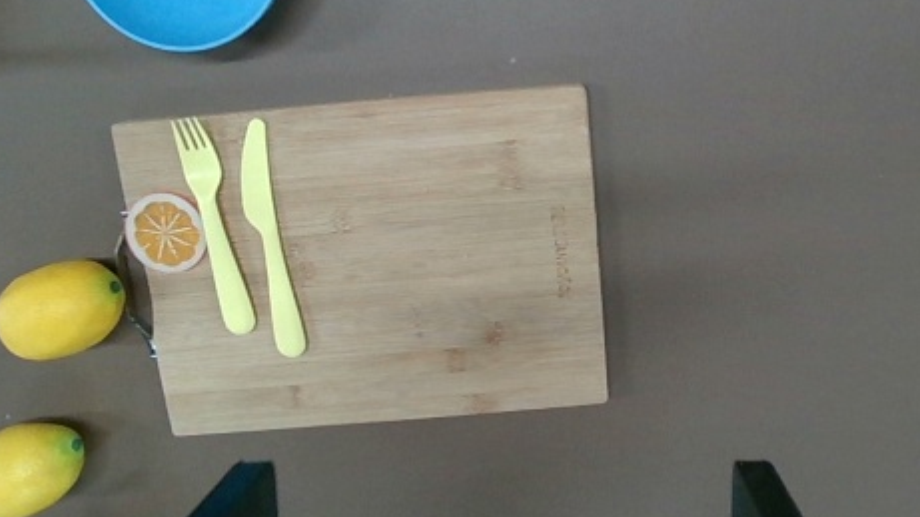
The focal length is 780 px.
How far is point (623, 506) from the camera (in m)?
0.610
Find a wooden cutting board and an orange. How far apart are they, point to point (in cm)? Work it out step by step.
Wooden cutting board: pixel (440, 218), depth ≈ 54.9 cm
Orange: pixel (164, 226), depth ≈ 54.3 cm
Difference in the image plane ≈ 19.4 cm
Depth difference = 54.9 − 54.3 = 0.6 cm
Total distance = √(difference in the image plane² + depth difference²) = √(19.4² + 0.6²) = 19.4 cm
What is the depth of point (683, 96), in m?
0.549
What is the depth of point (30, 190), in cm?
55.2
